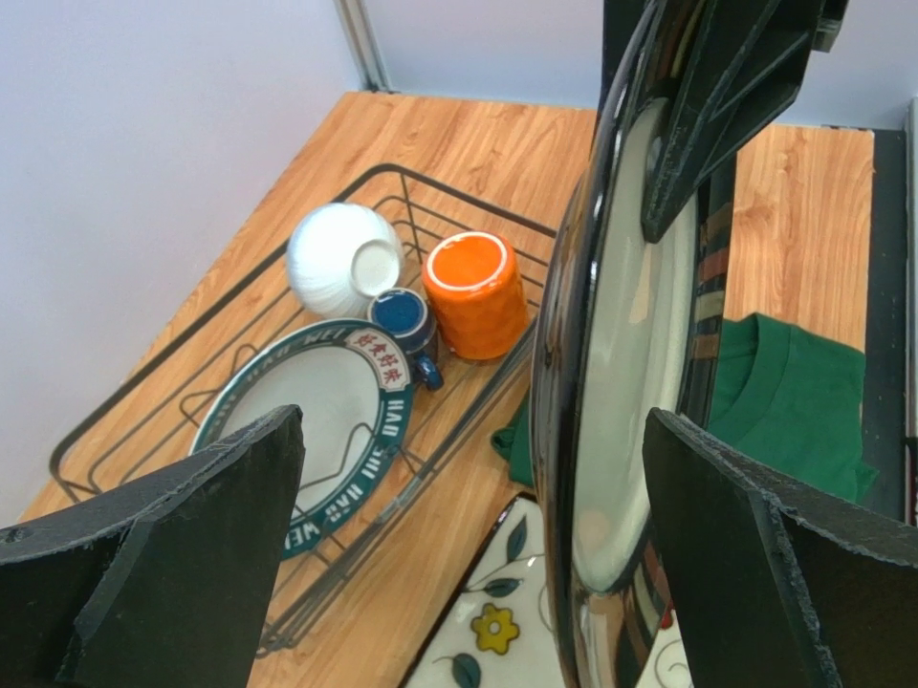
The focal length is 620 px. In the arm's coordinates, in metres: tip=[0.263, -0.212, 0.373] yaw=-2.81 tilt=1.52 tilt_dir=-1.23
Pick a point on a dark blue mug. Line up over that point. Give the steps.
Dark blue mug: at (401, 313)
Spot straight below the gripper: (578, 684)
Offset right in the image ~ -0.119 m
Offset up in the image ~ 0.266 m
Image right, in the arm's axes = (cos(yaw), sin(yaw)) = (cos(-2.81), sin(-2.81)) = (-0.946, -0.326)
Image up, in the arm's axes = (-sin(yaw), cos(yaw)) = (0.326, -0.946)
Move = offset right * image right + offset up * image up = -0.119 * (-0.946, -0.326) + 0.266 * (0.326, -0.946) = (0.199, -0.213) m
Goal = tip + move = (0.263, -0.212) + (0.199, -0.213) = (0.462, -0.425) m
Length of the move = sqrt(0.199**2 + (-0.213)**2) = 0.291 m
Already lined up (within 0.02 m)? 0.291 >= 0.02, so no
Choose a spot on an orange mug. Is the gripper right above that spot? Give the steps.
Orange mug: at (472, 280)
Spot straight below the gripper: (578, 684)
Offset right in the image ~ -0.055 m
Offset up in the image ~ 0.285 m
Image right, in the arm's axes = (cos(yaw), sin(yaw)) = (cos(-2.81), sin(-2.81)) = (-0.946, -0.326)
Image up, in the arm's axes = (-sin(yaw), cos(yaw)) = (0.326, -0.946)
Move = offset right * image right + offset up * image up = -0.055 * (-0.946, -0.326) + 0.285 * (0.326, -0.946) = (0.145, -0.252) m
Goal = tip + move = (0.263, -0.212) + (0.145, -0.252) = (0.408, -0.464) m
Length of the move = sqrt(0.145**2 + (-0.252)**2) = 0.291 m
Lined up (within 0.02 m)? 0.291 >= 0.02, so no
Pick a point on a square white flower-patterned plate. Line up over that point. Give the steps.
Square white flower-patterned plate: at (490, 646)
Spot straight below the gripper: (578, 684)
Offset right in the image ~ -0.060 m
Offset up in the image ~ 0.024 m
Image right, in the arm's axes = (cos(yaw), sin(yaw)) = (cos(-2.81), sin(-2.81)) = (-0.946, -0.326)
Image up, in the arm's axes = (-sin(yaw), cos(yaw)) = (0.326, -0.946)
Move = offset right * image right + offset up * image up = -0.060 * (-0.946, -0.326) + 0.024 * (0.326, -0.946) = (0.065, -0.003) m
Goal = tip + move = (0.263, -0.212) + (0.065, -0.003) = (0.328, -0.215) m
Length of the move = sqrt(0.065**2 + (-0.003)**2) = 0.065 m
Already lined up (within 0.02 m)? 0.065 >= 0.02, so no
